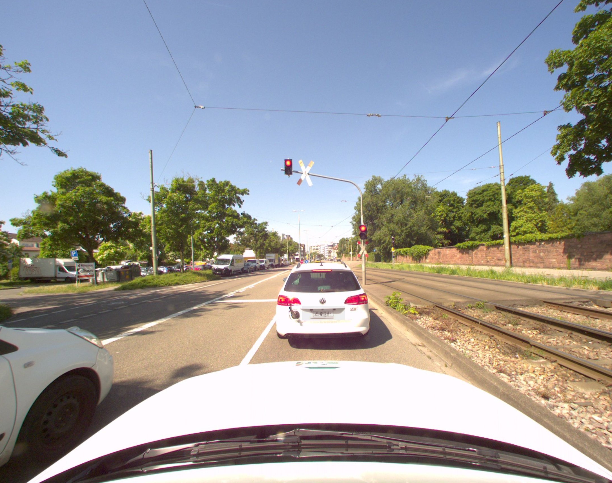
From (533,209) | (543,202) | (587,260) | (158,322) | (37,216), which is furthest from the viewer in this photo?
(543,202)

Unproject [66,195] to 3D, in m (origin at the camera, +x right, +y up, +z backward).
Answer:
(-18.03, 3.38, -21.34)

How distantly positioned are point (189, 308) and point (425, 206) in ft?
170

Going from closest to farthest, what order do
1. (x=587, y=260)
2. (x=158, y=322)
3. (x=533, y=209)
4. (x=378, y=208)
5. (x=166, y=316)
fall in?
(x=158, y=322) → (x=166, y=316) → (x=587, y=260) → (x=378, y=208) → (x=533, y=209)

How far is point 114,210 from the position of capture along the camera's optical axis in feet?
77.9

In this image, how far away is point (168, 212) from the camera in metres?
23.4

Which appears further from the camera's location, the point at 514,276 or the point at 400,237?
the point at 400,237

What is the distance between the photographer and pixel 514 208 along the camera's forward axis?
72716 mm

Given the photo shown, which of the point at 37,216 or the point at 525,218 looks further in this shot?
the point at 525,218

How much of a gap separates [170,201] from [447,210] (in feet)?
228

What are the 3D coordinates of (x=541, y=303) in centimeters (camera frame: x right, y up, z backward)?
(668, -173, -745)

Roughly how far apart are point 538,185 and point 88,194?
86.8 m

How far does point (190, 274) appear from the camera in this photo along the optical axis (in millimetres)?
25213

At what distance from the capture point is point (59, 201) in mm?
20681

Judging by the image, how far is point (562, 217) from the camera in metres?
61.5

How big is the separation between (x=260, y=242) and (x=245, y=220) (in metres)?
22.0

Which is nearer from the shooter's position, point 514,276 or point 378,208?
point 514,276

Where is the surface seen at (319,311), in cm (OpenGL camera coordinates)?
(23, -118, -459)

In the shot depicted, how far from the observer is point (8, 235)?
103 feet

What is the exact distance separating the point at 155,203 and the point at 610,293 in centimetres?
2915

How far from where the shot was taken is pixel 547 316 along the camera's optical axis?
6.04m

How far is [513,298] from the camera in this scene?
25.5ft

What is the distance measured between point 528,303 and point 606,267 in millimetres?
10581
